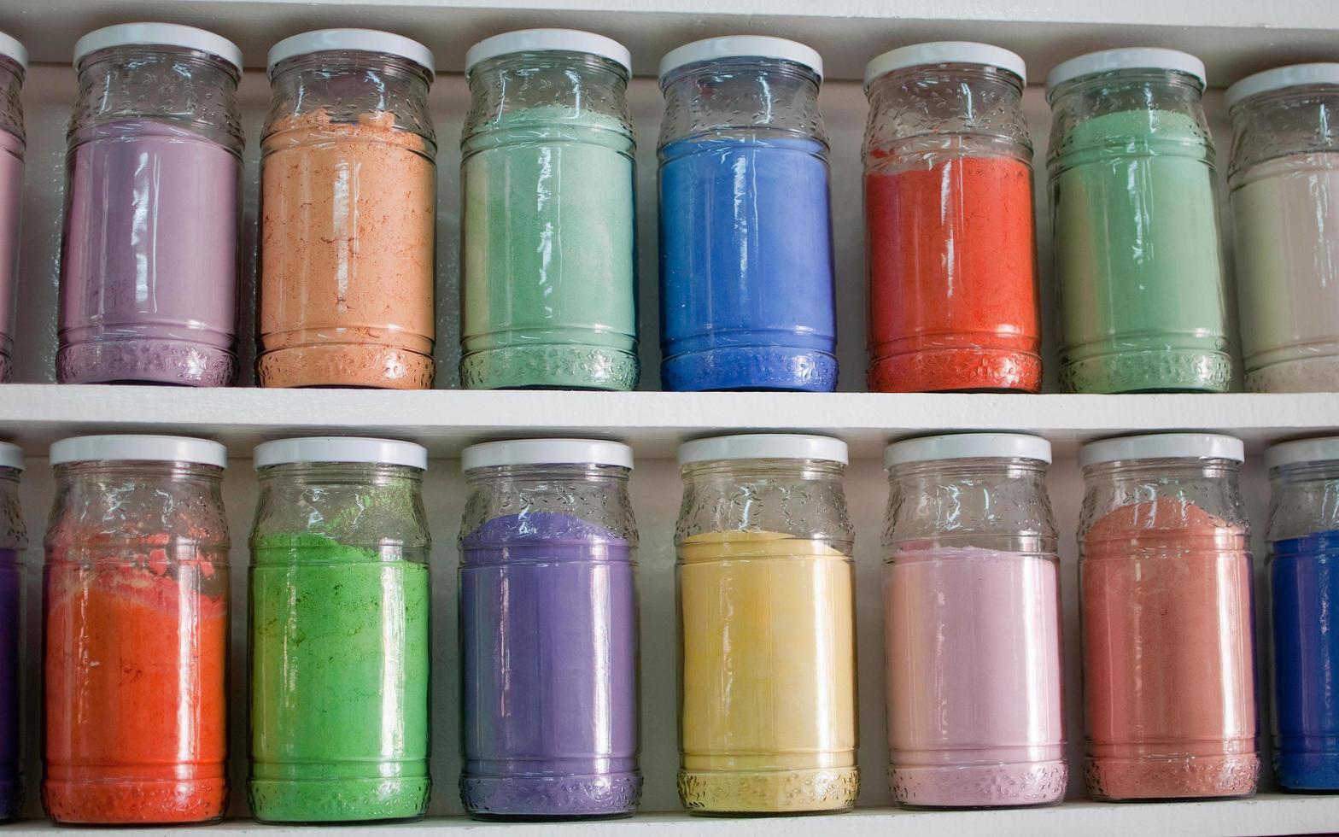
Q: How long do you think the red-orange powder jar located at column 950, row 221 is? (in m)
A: 0.159 m
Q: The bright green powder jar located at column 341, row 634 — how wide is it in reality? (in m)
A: 0.076 m
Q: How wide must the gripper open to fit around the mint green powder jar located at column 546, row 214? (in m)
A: 0.075 m
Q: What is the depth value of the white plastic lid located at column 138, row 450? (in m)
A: 0.954 m
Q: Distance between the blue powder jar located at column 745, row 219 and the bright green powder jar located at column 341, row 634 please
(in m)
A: 0.254 m
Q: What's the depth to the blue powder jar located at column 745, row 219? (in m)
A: 0.983 m
